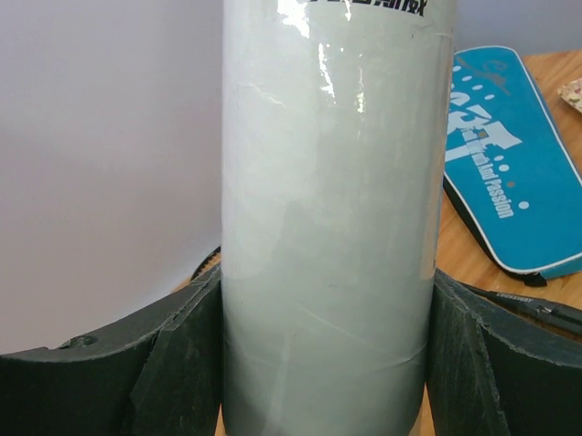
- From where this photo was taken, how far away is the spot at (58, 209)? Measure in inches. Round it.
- 24 inches
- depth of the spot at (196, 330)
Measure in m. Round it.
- 0.10 meters
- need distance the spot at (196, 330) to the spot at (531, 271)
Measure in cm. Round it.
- 34 centimeters
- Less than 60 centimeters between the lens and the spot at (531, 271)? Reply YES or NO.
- YES
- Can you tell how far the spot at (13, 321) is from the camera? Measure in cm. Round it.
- 60 centimeters
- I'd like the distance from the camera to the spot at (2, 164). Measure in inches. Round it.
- 22 inches
